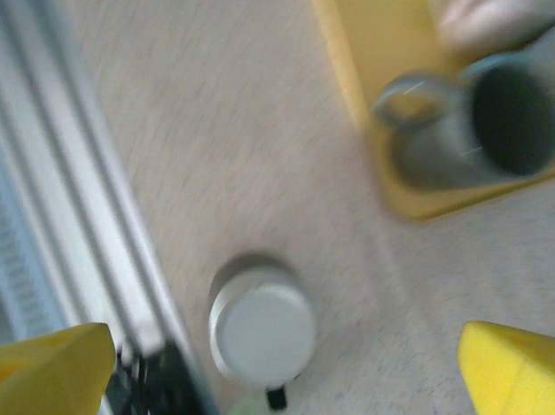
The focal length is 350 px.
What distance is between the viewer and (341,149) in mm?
331

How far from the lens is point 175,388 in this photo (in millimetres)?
300

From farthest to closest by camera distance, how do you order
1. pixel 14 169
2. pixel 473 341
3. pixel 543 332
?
pixel 543 332, pixel 14 169, pixel 473 341

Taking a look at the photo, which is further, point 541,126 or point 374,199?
point 374,199

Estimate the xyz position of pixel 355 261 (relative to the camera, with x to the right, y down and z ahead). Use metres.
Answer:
(0.074, 0.051, 0.328)

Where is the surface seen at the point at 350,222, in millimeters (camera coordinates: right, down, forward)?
(69, 14, 329)

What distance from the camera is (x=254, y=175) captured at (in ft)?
1.05

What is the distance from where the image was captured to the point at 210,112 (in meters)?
0.32

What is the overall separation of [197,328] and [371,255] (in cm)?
17.5

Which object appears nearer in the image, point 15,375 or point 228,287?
point 15,375

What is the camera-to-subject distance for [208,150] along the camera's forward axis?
31.7 centimetres

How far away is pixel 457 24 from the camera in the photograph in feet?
1.01

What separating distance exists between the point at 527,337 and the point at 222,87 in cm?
30.1

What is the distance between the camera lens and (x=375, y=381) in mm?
324

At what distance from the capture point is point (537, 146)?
0.24 meters

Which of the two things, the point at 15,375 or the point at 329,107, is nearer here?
the point at 15,375

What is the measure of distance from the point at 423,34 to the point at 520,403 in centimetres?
35.9

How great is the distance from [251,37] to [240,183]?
0.14 m

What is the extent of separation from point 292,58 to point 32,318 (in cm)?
32.6

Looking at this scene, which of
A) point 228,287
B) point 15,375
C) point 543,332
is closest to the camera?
point 15,375

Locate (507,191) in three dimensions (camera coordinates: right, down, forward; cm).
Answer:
(23.1, -1.6, 34.4)

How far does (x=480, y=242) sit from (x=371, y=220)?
0.381 ft

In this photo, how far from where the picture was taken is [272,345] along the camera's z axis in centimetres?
21.4
